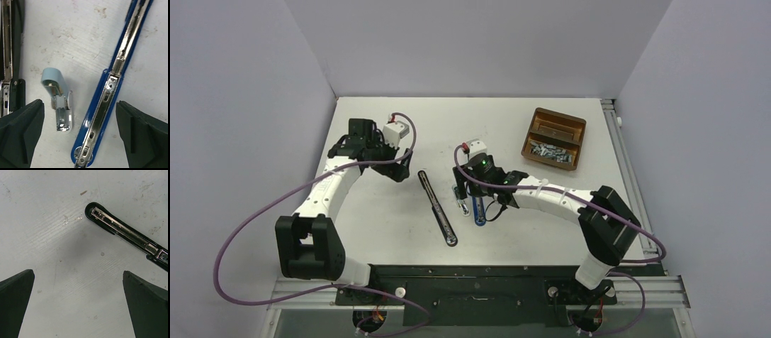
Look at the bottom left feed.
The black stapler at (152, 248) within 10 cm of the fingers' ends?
No
